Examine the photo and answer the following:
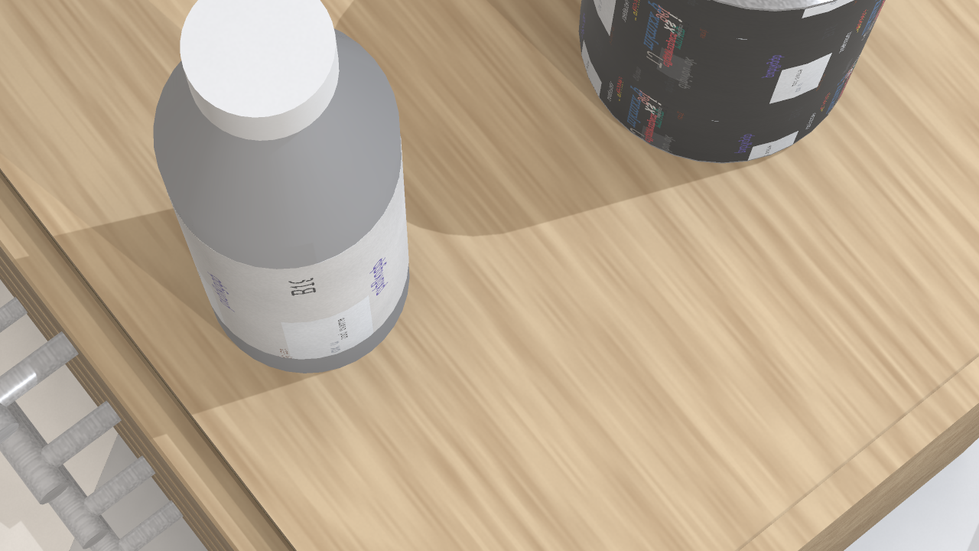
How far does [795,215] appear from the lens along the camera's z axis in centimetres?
58.9

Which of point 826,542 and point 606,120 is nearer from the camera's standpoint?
point 606,120

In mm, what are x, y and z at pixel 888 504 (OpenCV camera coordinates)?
(142, 81, 796)

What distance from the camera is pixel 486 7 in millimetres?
604

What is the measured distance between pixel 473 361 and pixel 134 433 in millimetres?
139

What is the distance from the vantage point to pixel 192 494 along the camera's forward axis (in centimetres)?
57.7

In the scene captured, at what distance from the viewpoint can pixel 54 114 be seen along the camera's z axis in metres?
0.594

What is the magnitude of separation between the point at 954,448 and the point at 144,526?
0.308 metres

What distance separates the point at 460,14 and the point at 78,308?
12.9 centimetres

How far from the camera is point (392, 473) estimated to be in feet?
1.863

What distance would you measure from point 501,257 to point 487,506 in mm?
66

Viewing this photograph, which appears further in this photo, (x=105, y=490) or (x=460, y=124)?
(x=105, y=490)

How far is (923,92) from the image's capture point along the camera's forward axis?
59.9 cm

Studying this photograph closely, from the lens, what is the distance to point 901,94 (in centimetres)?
59.9

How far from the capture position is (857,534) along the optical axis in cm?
84.3

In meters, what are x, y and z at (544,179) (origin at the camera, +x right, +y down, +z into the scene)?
(0.015, -0.025, 0.591)

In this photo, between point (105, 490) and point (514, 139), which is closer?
point (514, 139)

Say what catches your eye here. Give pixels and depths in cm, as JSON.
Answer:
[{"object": "bottle", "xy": [287, 180], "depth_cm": 45.4}]
